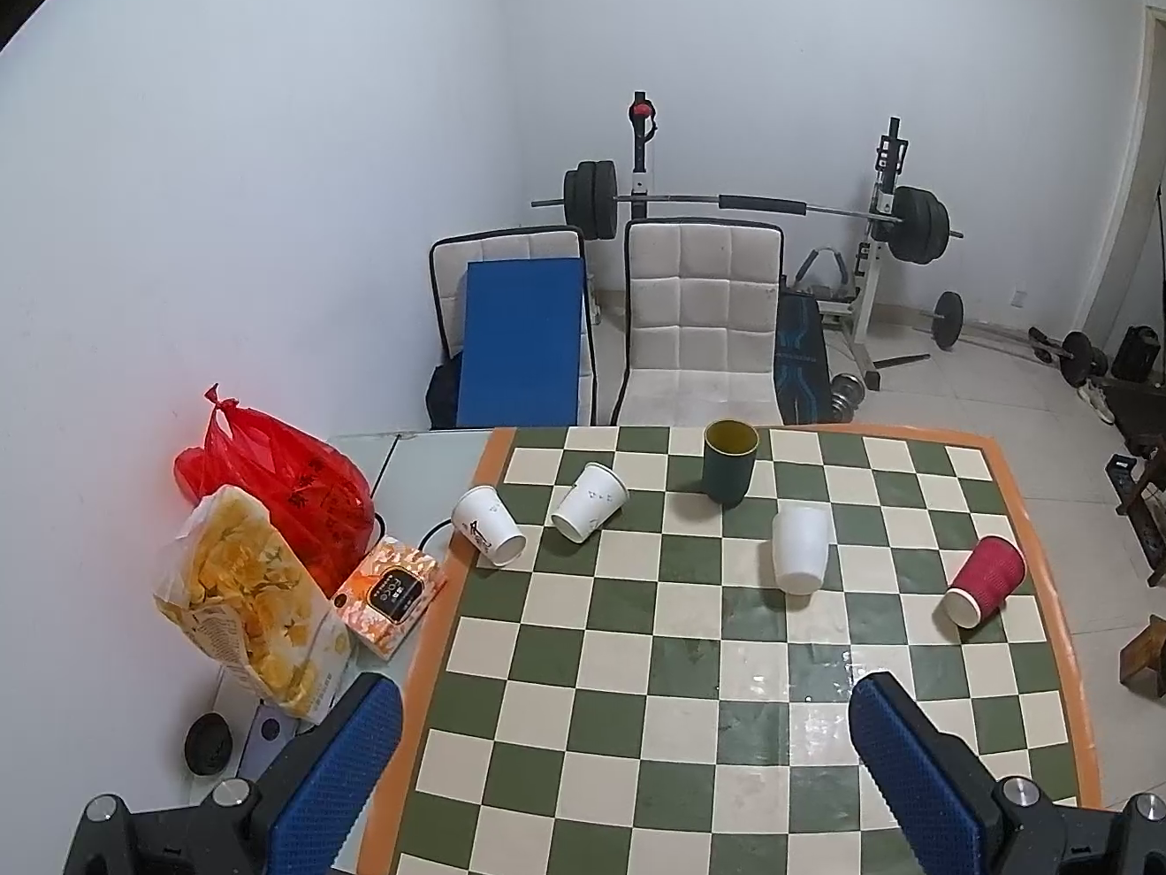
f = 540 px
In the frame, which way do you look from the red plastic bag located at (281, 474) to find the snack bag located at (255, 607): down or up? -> down
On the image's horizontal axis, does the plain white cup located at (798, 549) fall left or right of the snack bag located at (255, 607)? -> right
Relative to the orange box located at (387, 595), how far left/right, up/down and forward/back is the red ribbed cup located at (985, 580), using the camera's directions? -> right by 0.735 m, up by 0.016 m, back by 0.042 m
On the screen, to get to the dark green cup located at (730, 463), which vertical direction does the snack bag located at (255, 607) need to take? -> up
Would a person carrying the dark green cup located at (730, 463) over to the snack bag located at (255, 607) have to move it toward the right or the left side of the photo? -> left
